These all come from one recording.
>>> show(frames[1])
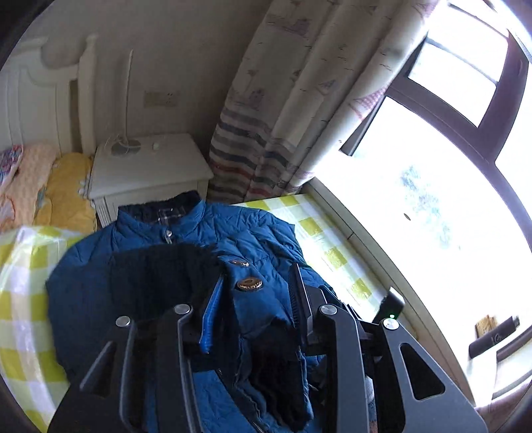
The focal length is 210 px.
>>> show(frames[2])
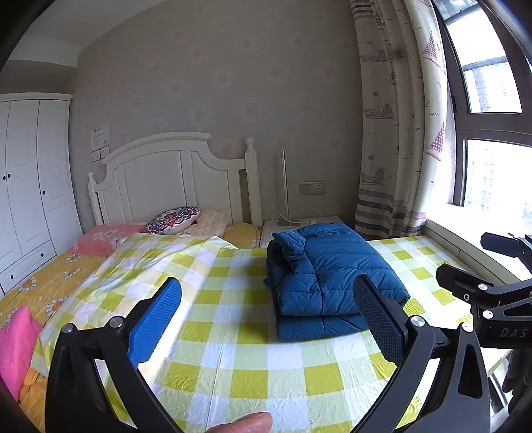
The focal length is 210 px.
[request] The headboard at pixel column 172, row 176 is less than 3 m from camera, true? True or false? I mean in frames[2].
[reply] true
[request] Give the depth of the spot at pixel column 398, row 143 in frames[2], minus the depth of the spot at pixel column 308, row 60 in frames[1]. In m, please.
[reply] 0.241
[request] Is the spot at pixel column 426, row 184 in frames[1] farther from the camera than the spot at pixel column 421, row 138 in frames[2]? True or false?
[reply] true
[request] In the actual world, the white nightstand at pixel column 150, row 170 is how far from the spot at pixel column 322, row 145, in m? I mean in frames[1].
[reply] 0.636
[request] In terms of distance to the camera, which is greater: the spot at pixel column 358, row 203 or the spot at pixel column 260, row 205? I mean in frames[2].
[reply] spot at pixel column 260, row 205
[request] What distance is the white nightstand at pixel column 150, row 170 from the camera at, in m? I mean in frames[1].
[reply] 0.703
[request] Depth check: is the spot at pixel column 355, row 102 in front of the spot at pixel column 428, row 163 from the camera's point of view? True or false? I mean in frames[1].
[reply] true
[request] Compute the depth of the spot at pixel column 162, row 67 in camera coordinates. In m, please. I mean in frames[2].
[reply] 1.096
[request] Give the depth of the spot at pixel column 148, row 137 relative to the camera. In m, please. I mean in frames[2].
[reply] 1.190
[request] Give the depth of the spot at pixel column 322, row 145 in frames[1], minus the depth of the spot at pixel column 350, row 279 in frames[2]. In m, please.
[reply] 0.207
